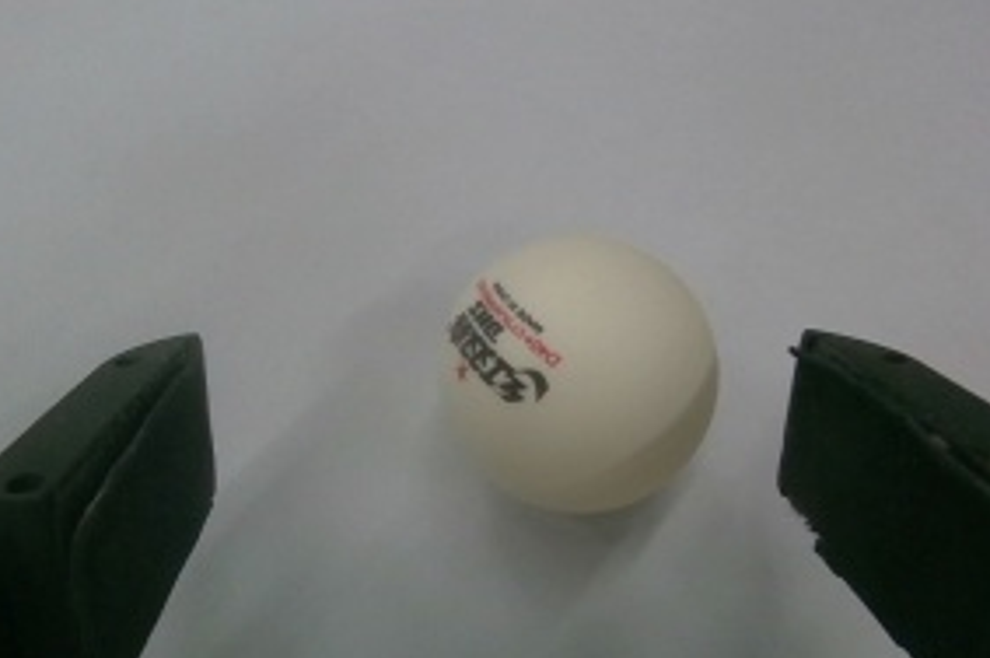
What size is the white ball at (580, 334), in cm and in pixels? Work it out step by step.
Actual size ~ 3.8 cm
Edge pixels: (580, 236), (580, 512)
Apparent size = 512 - 236 = 276 px
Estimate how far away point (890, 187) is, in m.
0.164
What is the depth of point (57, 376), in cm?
12.6
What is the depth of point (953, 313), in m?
0.149
